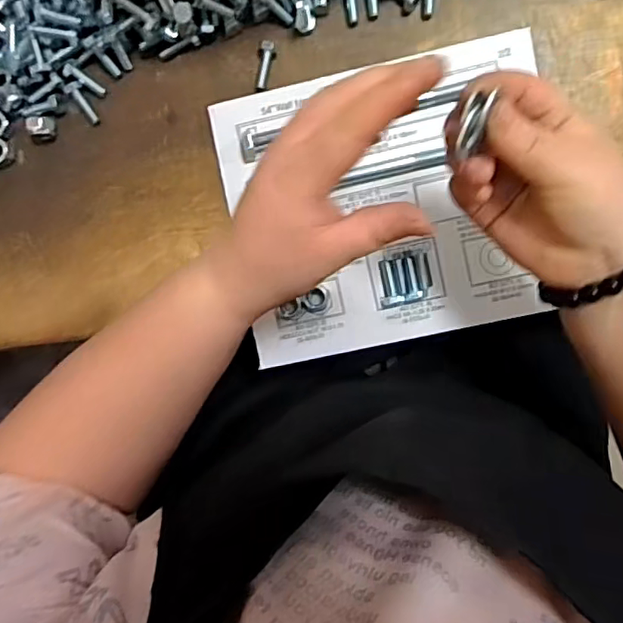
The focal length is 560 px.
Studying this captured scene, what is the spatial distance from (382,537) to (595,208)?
6.70 inches

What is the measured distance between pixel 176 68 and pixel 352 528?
33.2 centimetres

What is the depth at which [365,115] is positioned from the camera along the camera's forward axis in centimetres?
21.7

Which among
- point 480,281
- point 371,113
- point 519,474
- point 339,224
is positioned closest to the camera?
point 371,113

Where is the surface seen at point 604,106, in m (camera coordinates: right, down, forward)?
(0.197, -0.138, 0.374)

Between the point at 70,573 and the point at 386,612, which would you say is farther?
the point at 70,573

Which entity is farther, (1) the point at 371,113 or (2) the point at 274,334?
(2) the point at 274,334

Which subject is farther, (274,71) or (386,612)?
(274,71)

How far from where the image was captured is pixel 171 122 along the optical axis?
1.319 ft

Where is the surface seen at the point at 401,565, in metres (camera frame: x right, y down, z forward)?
(0.034, 0.095, 0.207)

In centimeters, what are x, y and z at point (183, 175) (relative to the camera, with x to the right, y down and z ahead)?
(-9.4, -9.9, 40.6)

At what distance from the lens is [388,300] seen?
39.0 cm

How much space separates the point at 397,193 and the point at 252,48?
0.144 meters

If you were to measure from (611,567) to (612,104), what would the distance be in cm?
29.7

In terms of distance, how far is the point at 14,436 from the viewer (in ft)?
0.964

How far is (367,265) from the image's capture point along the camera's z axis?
1.283 ft

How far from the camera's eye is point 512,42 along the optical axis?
375 millimetres

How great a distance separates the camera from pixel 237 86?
39.3 centimetres

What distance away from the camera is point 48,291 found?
41.9 centimetres

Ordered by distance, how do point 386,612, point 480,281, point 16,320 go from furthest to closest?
point 16,320, point 480,281, point 386,612

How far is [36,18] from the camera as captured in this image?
376 millimetres

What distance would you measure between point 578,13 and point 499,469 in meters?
0.307

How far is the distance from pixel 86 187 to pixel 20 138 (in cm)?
5.9
